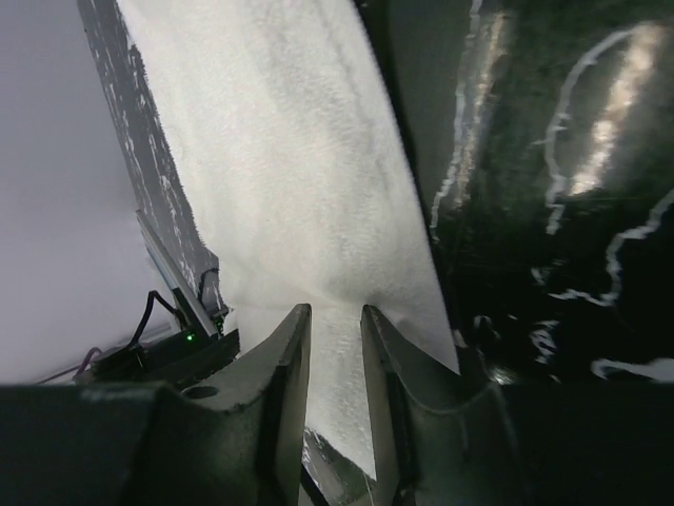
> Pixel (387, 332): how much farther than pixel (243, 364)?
approx. 2.1 cm
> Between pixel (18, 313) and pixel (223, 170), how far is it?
approx. 69.9 cm
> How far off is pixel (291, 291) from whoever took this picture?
approx. 19.2 cm
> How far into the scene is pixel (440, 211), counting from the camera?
approx. 11.5 cm
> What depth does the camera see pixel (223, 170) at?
approx. 20.5 cm
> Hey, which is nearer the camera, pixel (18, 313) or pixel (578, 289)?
pixel (578, 289)
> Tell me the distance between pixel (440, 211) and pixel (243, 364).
approx. 6.6 cm
